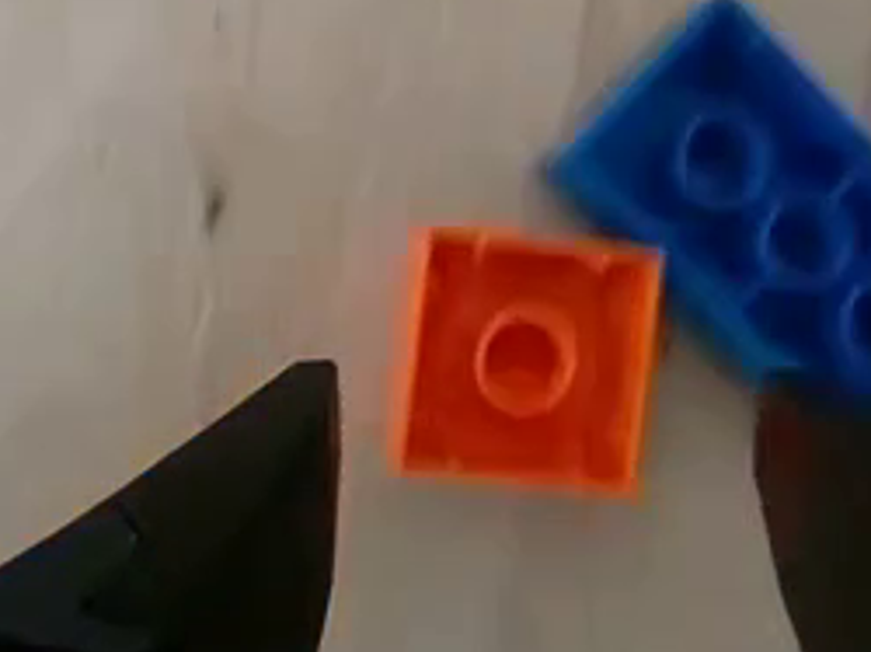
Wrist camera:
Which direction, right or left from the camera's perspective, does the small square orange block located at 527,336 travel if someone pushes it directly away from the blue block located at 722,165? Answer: left
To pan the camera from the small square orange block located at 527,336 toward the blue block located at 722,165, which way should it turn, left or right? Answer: right
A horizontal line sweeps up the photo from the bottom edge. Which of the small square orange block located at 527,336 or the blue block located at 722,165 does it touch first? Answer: the small square orange block
